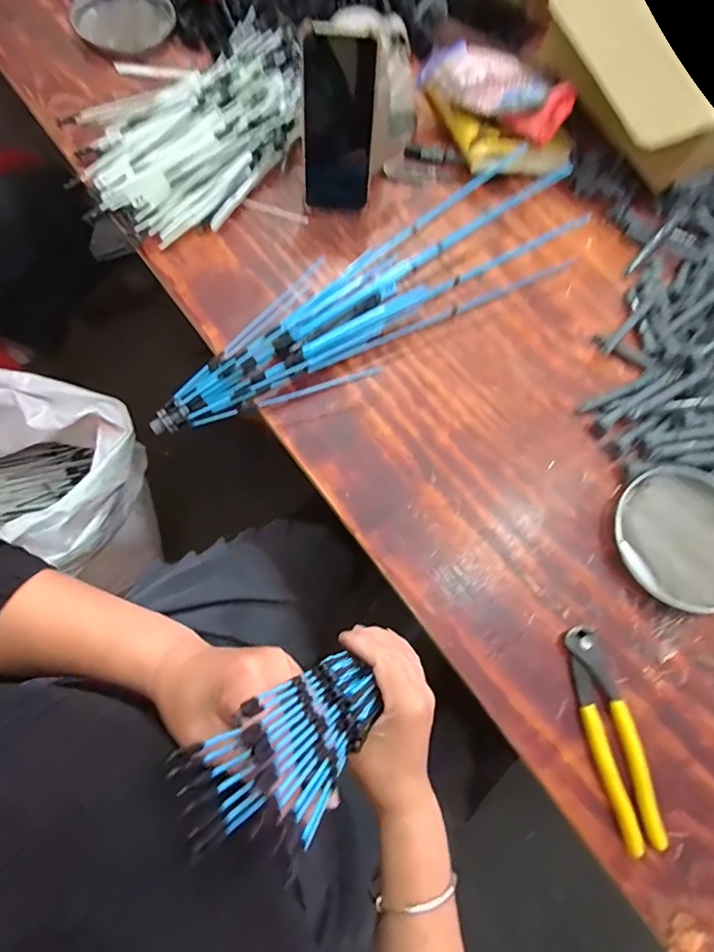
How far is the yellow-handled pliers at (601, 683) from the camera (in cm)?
40.3
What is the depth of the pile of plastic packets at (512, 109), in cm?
59.1
